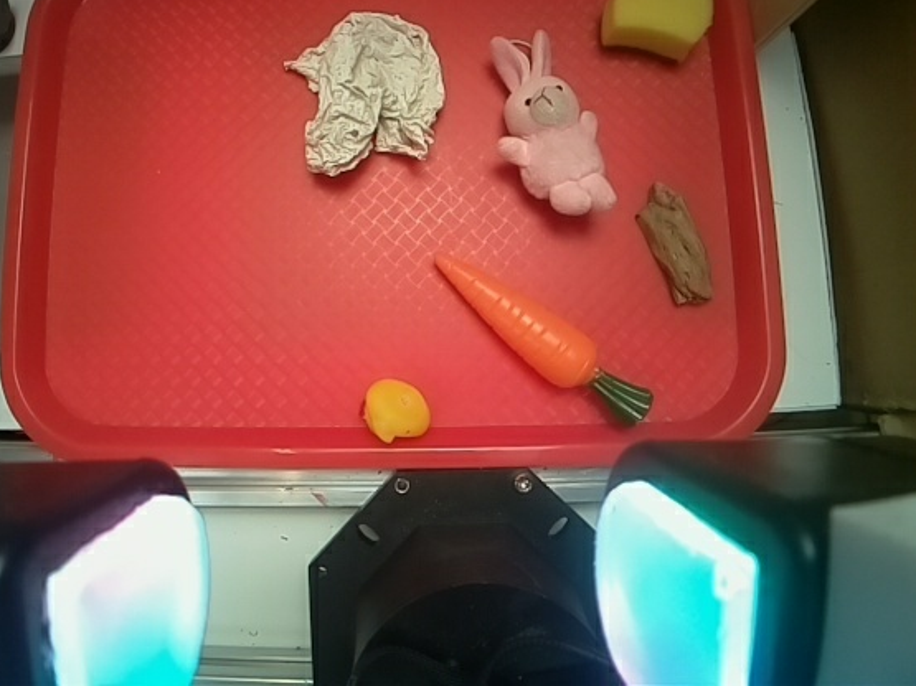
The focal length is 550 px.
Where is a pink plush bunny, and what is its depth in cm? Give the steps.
Pixel: (552, 142)
Opposite edges: (511, 133), (591, 113)
Size in pixels = √((591 - 511)² + (133 - 113)²) = 82 px
True size ≈ 4.2 cm
Depth = focal length · true size / size in pixels = 550 · 4.2 / 82 = 28.2 cm
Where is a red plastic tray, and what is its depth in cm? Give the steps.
Pixel: (210, 297)
Opposite edges: (12, 197), (767, 188)
Size in pixels = √((767 - 12)² + (197 - 188)²) = 755 px
True size ≈ 40.7 cm
Depth = focal length · true size / size in pixels = 550 · 40.7 / 755 = 29.6 cm
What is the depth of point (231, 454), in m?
0.27
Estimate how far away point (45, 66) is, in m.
0.30
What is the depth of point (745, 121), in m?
0.28
